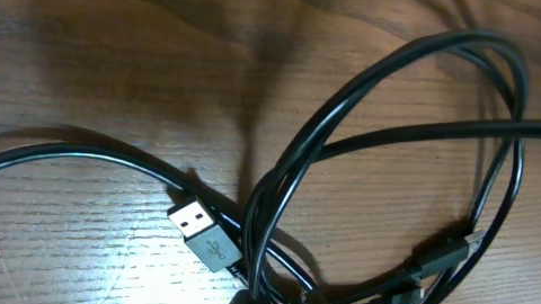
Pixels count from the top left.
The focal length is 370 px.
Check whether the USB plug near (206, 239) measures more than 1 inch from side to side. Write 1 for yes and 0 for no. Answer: 0
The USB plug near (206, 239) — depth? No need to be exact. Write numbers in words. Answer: Five inches.
